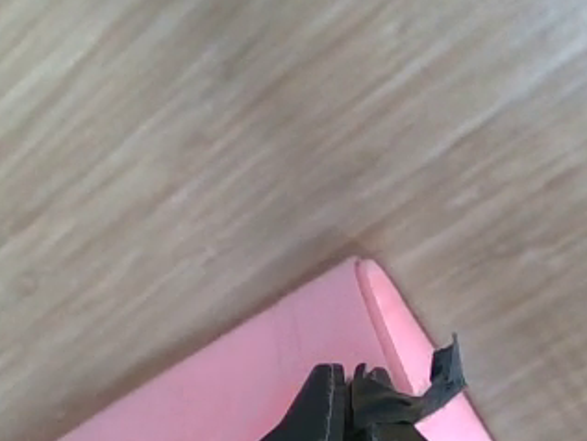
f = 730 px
How far into the scene is the spot at (176, 338), counting from the camera (millimeters)? Digits only.
217
Not the pixel distance, the real one: how far is the spot at (239, 117) from the spot at (176, 338) (millimeters)? Digits only.
69
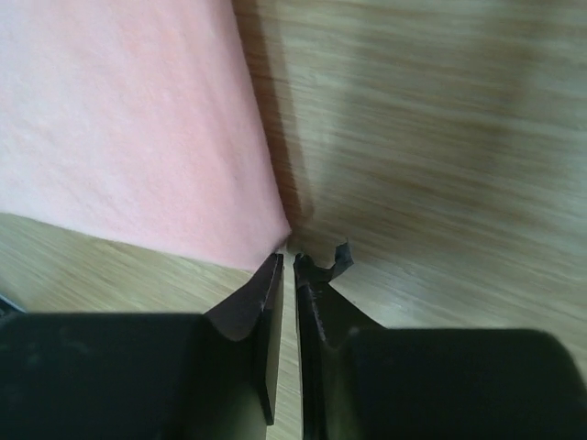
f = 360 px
How far into the scene is the spot at (287, 298), counting from the camera (millimeters)? Digits only.
131
Not the pixel distance, the real one: how far is the spot at (75, 205) from the spot at (67, 141) (millimeters)? Digits only.
37
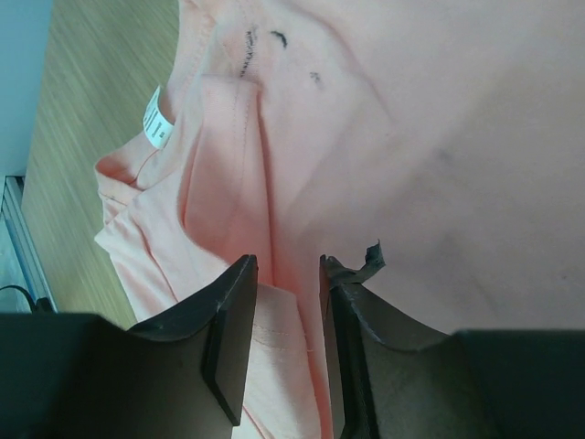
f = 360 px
How far into the scene is the spot at (335, 302), counting from the camera (millimeters)? Digits only.
104
Not the pixel distance, the real one: how far is the spot at (378, 421) from the spot at (255, 196) (millimeters)? Digits only.
134
